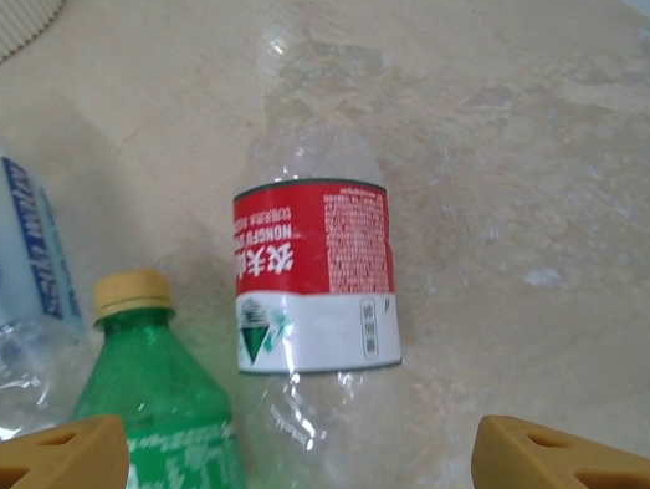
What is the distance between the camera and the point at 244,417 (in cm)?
17.8

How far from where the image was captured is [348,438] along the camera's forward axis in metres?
0.170

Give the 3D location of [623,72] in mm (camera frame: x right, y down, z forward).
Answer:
(156, -90, 267)

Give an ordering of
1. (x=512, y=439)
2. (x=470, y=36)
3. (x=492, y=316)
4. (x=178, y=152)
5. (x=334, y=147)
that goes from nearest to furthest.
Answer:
(x=512, y=439)
(x=334, y=147)
(x=492, y=316)
(x=178, y=152)
(x=470, y=36)

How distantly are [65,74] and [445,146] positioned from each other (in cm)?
21.5

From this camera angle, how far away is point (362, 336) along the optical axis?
0.163 metres

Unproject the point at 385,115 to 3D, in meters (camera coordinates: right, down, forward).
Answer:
(0.031, -0.067, 0.261)

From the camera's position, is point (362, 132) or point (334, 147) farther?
point (362, 132)

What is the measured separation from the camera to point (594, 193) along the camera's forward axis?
246 millimetres

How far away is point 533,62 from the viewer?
270 millimetres

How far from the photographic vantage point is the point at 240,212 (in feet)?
0.597

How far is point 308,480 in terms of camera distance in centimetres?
17.6

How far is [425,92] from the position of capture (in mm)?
265

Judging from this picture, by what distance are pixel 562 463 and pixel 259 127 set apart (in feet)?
0.722

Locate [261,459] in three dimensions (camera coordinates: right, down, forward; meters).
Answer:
(-0.024, 0.080, 0.178)

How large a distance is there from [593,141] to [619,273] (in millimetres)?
69

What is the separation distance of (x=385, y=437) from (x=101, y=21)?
0.898 ft

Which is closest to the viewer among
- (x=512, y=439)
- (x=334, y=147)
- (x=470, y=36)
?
(x=512, y=439)

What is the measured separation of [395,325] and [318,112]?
0.435 feet

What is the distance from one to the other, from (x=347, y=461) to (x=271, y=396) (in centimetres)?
3.9

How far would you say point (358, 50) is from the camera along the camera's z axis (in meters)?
0.274

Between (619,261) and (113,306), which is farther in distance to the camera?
(619,261)
